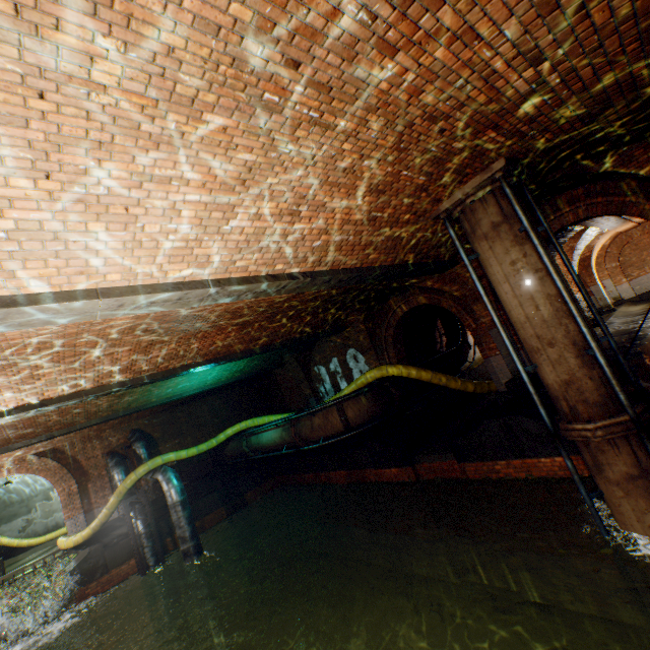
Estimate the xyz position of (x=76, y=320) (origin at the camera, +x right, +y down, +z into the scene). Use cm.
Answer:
(-287, -5, 375)

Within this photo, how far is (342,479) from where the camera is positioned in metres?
12.9

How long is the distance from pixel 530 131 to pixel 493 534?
9557mm

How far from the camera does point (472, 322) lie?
10164 mm

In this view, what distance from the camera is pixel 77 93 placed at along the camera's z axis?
203 centimetres

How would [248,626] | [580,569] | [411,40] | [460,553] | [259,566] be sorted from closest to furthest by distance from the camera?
[411,40], [580,569], [460,553], [248,626], [259,566]

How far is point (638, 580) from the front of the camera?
21.3ft

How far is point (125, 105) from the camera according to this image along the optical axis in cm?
220

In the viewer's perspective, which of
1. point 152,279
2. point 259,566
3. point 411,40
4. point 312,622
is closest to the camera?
point 411,40

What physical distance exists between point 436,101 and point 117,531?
17920mm

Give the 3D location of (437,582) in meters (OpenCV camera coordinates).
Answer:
(3.46, 7.93, 10.02)

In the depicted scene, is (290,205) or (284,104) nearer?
(284,104)

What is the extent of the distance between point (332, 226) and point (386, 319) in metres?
8.20

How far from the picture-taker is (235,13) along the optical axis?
193 centimetres

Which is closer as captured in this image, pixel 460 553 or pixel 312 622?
pixel 460 553

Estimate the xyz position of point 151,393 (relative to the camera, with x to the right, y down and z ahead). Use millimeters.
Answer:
(-6244, 2472, 11719)

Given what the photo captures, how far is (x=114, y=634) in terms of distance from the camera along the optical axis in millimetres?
11359

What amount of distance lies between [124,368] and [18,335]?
3.03 meters

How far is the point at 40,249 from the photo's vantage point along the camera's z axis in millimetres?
2867

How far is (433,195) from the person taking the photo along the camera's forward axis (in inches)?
212

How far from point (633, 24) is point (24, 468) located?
2004cm

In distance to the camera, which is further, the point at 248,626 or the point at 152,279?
the point at 248,626

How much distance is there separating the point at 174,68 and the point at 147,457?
16.3 metres
